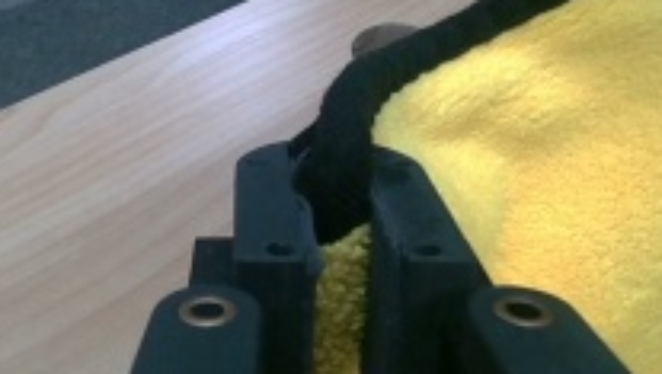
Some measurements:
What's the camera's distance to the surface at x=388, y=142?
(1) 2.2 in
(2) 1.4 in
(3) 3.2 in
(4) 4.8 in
(4) 4.8 in

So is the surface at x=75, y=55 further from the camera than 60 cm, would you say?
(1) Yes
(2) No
(1) Yes

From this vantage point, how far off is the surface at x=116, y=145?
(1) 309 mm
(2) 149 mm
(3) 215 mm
(1) 309 mm

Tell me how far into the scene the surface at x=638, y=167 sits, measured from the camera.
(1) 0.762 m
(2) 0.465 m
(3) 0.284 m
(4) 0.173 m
(4) 0.173 m

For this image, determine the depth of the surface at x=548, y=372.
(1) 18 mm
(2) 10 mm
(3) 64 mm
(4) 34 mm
(3) 64 mm

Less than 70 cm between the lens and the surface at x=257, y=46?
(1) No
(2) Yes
(2) Yes

